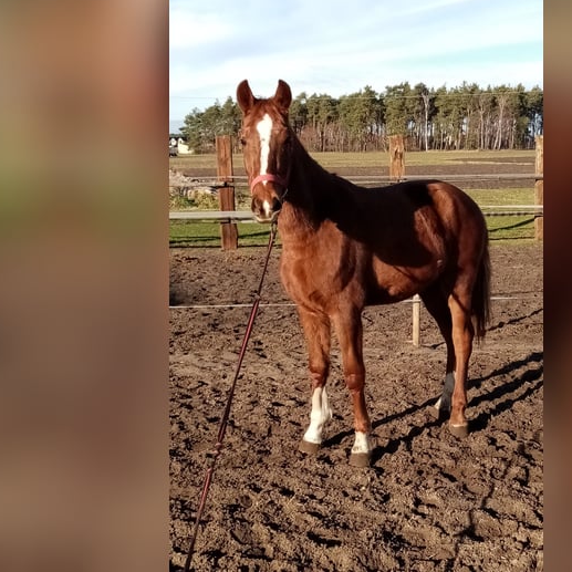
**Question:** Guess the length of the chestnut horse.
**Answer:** Roughly 2.05 metres at its longest.

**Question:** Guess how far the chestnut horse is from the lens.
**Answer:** Close to 4.15 metres.

